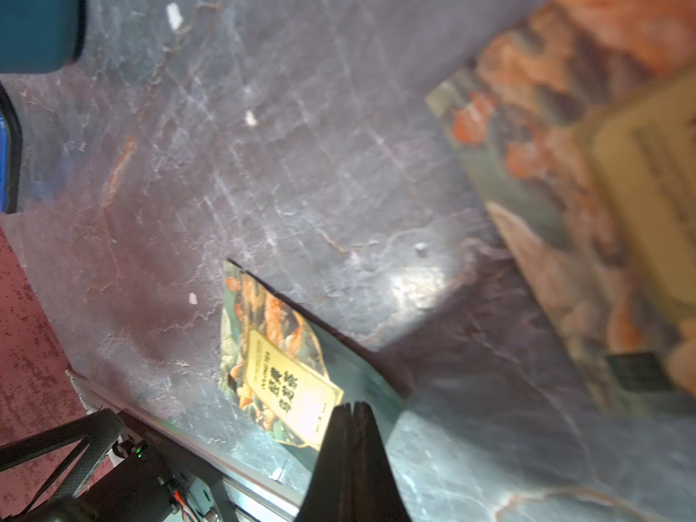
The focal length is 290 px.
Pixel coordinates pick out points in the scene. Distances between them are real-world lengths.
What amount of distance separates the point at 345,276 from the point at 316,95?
0.165 feet

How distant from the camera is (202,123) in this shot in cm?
10.8

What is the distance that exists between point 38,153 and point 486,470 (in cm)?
32.1

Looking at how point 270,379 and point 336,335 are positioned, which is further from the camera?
point 270,379

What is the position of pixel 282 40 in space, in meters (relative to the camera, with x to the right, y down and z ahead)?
(-0.018, -0.057, 0.080)

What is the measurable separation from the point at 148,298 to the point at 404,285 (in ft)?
0.586

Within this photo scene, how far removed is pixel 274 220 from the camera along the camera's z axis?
0.343 feet

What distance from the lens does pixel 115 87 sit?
0.130 meters

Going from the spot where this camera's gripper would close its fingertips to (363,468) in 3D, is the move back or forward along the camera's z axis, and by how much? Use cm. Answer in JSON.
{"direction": "back", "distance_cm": 2.8}

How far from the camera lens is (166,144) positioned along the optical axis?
124 mm

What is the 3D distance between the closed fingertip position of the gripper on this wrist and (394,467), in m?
0.036

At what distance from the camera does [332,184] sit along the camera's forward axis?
86mm

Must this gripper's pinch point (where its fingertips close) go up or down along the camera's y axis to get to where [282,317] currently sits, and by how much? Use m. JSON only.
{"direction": "up", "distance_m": 0.028}

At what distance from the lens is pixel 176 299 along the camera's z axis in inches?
6.59

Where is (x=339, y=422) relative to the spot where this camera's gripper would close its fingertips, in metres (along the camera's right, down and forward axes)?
(-0.003, -0.007, -0.013)

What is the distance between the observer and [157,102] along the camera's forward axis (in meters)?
0.118

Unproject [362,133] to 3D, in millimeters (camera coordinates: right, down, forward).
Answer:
(4, -31, 77)

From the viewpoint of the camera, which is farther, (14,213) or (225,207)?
(14,213)

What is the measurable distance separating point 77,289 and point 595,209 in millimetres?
367

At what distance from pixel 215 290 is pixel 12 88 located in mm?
211

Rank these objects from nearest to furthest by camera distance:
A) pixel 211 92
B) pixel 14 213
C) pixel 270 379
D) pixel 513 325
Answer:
1. pixel 513 325
2. pixel 211 92
3. pixel 270 379
4. pixel 14 213

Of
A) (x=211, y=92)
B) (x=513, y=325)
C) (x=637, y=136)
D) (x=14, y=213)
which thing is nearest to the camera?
(x=637, y=136)

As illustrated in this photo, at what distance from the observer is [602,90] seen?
4.8cm

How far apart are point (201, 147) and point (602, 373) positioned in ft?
0.451

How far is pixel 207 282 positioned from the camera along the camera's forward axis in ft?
0.471

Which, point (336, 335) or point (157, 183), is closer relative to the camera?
point (336, 335)

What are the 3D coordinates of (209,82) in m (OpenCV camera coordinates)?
(-0.048, -0.057, 0.099)
